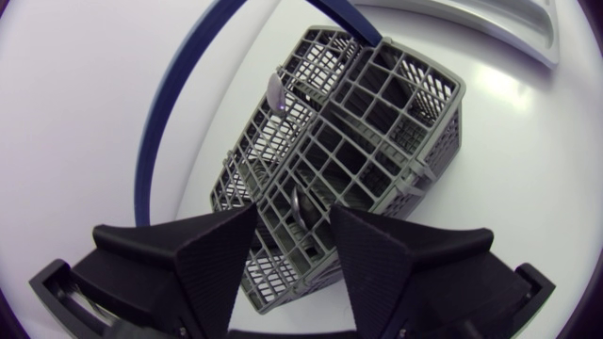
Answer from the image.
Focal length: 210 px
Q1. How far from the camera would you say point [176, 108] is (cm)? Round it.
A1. ~52cm

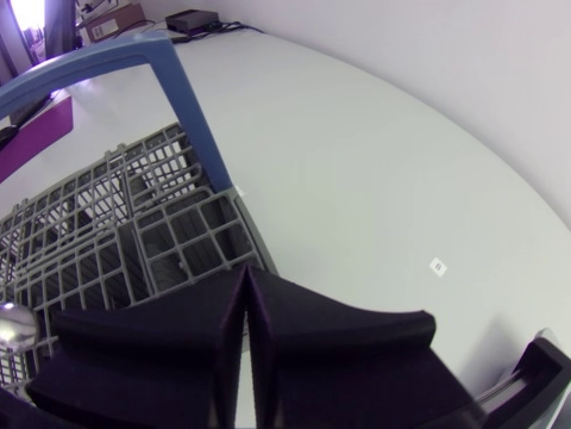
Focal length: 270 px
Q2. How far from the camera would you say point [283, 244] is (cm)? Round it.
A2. ~26cm

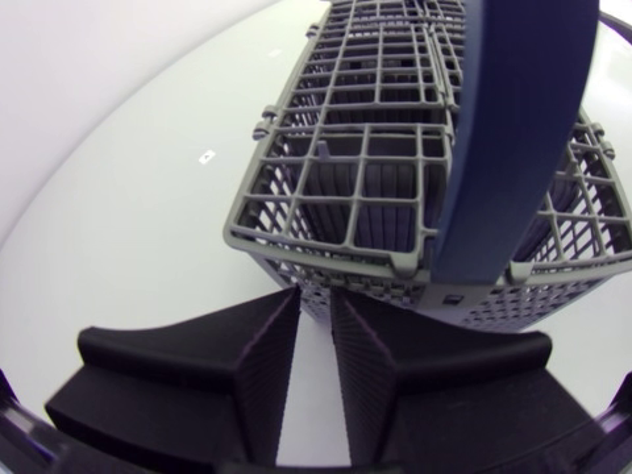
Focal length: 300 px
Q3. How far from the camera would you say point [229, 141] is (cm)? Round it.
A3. ~31cm

